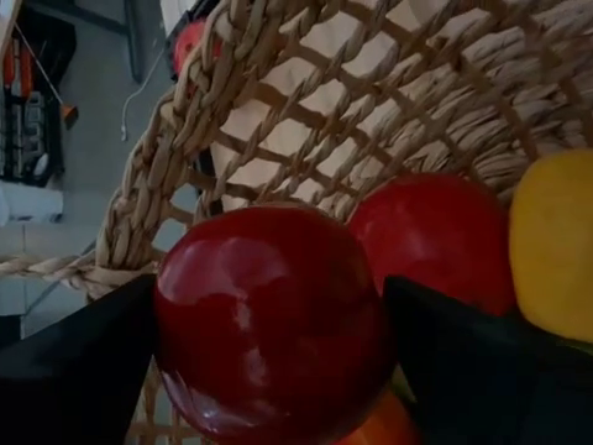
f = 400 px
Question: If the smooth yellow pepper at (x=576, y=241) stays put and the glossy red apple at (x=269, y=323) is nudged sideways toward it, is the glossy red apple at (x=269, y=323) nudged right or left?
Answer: right

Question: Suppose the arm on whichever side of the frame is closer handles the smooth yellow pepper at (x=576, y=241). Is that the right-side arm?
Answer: yes

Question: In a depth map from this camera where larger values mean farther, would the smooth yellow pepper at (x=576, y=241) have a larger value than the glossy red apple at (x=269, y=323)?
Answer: yes

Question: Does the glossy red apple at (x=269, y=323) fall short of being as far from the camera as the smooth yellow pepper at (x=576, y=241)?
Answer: yes

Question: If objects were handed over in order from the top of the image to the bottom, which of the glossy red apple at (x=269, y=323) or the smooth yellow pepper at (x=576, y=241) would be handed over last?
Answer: the glossy red apple

